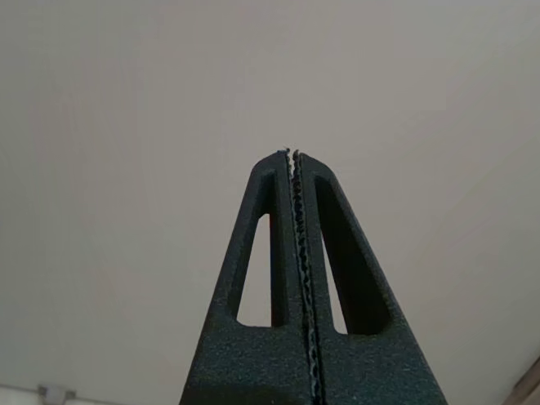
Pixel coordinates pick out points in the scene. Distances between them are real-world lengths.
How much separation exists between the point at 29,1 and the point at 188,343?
1.472 ft

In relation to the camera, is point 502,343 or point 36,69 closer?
point 36,69

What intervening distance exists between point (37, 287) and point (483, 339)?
55.1cm

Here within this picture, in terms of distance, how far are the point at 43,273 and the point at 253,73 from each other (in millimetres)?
363

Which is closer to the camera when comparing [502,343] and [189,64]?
[189,64]

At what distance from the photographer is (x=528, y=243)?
557 millimetres

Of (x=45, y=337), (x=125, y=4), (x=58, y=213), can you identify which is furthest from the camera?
(x=45, y=337)

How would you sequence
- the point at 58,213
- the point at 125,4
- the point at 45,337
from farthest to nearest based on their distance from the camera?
the point at 45,337 > the point at 58,213 > the point at 125,4

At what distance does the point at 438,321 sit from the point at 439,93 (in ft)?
0.984

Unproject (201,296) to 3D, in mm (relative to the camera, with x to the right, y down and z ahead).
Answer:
(-85, 114, 628)

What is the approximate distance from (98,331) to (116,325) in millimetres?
30

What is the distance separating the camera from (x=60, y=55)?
0.448 meters

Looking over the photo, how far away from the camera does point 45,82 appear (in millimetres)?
463

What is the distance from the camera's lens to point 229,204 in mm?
542

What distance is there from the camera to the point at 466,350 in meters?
0.667

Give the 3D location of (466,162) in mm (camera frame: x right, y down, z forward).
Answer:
(184, -37, 501)

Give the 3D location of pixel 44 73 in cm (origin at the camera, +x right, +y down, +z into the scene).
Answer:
(-20.5, -11.6, 45.8)

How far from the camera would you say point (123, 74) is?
0.457 m

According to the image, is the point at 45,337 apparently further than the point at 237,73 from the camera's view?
Yes

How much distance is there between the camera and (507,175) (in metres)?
0.507

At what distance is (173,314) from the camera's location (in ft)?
2.125

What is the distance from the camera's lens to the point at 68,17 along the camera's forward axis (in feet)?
1.402

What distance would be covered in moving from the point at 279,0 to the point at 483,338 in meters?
0.475
